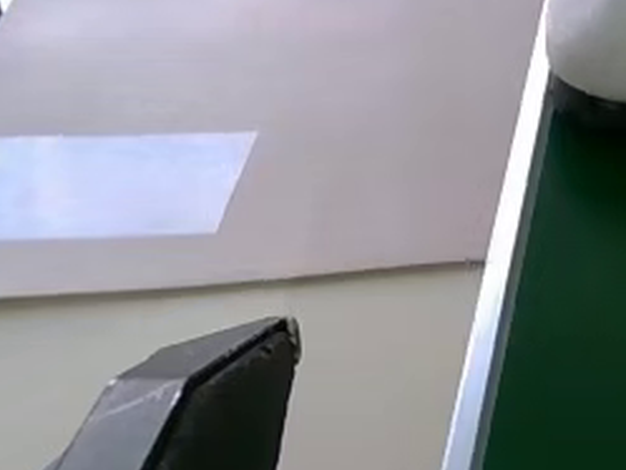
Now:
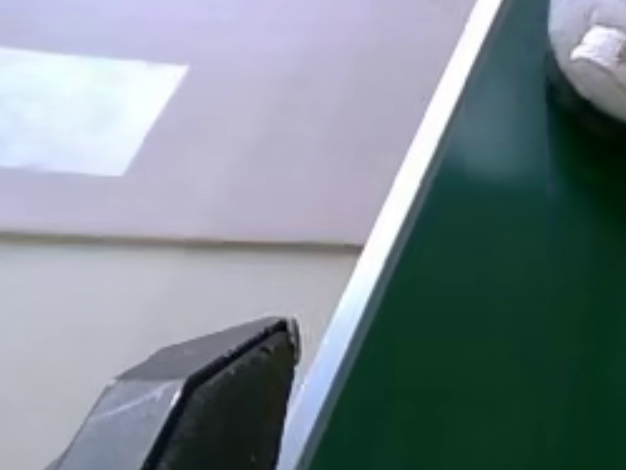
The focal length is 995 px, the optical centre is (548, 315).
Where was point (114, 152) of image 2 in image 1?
[204, 212]
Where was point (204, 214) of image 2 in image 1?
[302, 254]
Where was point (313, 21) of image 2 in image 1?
[364, 78]
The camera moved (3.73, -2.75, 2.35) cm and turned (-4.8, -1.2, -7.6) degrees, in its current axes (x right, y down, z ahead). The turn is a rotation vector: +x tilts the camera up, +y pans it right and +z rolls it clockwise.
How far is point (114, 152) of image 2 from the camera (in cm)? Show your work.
Match in image 1: (204, 212)
Lens distortion: small
Corrected for the turn = (204, 212) rotated by (4.8, 1.2, 7.6) degrees = (245, 84)
Parallax in x = 245 - 114 = 131 px
Pixels from centre = 245 - 548 = -303 px
Depth = (focal length * move right - pixels from centre * move ahead) / parallax = (995 * 3.73 - (-303) * 2.35) / 131 = (3711.35 - (-712.05)) / 131 = 4423.4 / 131 = 33.8 cm
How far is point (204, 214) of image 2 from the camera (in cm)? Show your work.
Match in image 1: (302, 254)
Lens distortion: small
Corrected for the turn = (302, 254) rotated by (4.8, 1.2, 7.6) degrees = (337, 140)
Parallax in x = 337 - 204 = 133 px
Pixels from centre = 337 - 548 = -211 px
Depth = (focal length * move right - pixels from centre * move ahead) / parallax = (995 * 3.73 - (-211) * 2.35) / 133 = (3711.35 - (-495.85)) / 133 = 4207.2 / 133 = 31.6 cm
